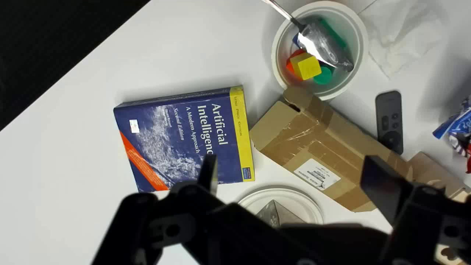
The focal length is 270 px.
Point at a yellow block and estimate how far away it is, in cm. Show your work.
Position in the image: (306, 66)
Edge pixels: (294, 70), (318, 61)
Span in the image = √((318 - 294)² + (70 - 61)²) = 26 px
True span ≈ 3.8 cm
Depth = focal length · true span / span in the image = 270 · 3.8 / 26 = 39.5 cm
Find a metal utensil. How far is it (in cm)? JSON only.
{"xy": [316, 41], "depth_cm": 43.2}
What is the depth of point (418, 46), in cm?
47.2
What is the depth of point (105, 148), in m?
0.582
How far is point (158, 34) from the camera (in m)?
0.489
